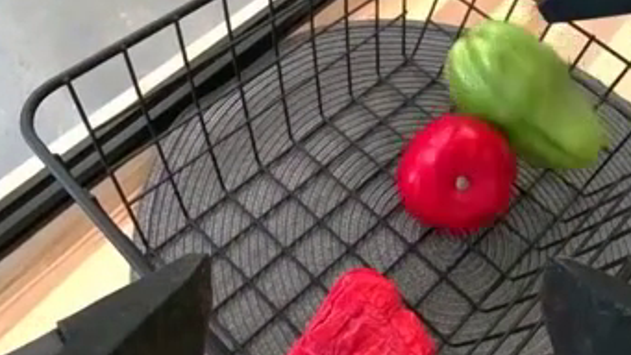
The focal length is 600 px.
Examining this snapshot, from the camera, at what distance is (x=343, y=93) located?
0.417 metres

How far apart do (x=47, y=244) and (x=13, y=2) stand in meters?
1.476

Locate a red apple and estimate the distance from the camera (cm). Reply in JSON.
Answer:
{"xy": [457, 174], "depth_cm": 32.8}

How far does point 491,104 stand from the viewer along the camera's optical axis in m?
0.332

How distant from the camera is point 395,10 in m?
0.467

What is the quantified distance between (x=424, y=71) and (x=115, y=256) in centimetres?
24.4

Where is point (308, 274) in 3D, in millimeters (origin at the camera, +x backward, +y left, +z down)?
(-343, 4, 55)

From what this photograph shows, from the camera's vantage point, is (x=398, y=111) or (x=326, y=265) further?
(x=398, y=111)

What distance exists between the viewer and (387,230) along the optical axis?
362 millimetres

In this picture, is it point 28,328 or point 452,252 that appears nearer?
point 28,328

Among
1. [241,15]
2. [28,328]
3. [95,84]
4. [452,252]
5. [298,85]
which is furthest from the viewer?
[95,84]

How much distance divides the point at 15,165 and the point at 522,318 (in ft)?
4.133

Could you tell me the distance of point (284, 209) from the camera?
36.6cm

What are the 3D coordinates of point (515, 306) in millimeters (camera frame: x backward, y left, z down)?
(-342, -116, 74)

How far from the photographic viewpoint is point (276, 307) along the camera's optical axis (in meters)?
0.331

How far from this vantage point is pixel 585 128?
1.085ft

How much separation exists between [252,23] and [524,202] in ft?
0.734

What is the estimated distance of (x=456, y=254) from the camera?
356mm
